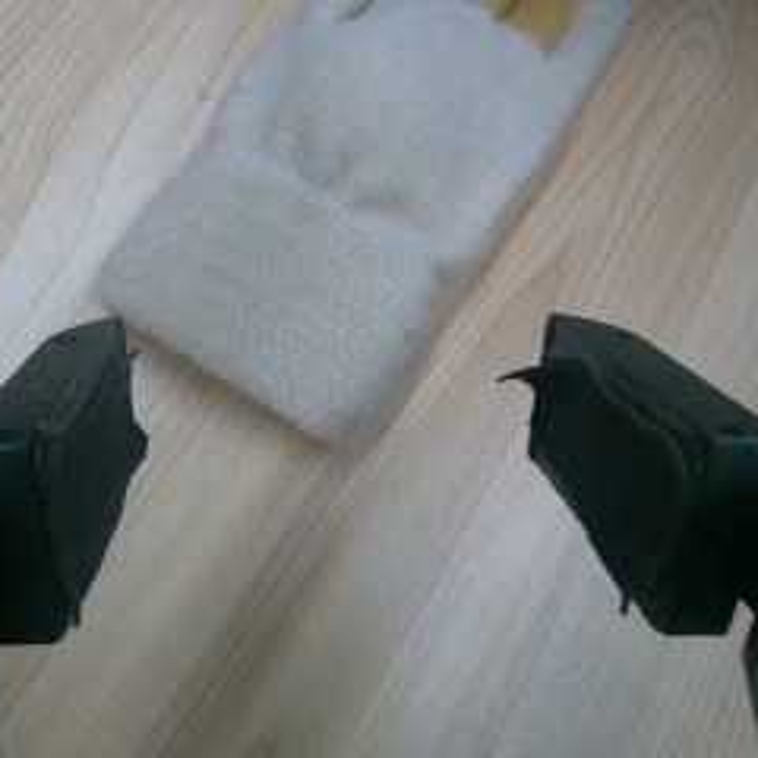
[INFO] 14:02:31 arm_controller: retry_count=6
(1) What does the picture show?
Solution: A pale knitted glove with a ribbed cuff lies on a light wood-grain surface, with two dark gripper jaws in the foreground.
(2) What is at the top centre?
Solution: A pale knitted glove
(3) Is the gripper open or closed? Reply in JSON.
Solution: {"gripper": "open"}
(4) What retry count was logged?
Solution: 6
(5) how wide the cuff at (285, 307) is? Use a full sentence.
Solution: Edge to edge, the cuff at (285, 307) spans 7.5 centimetres.
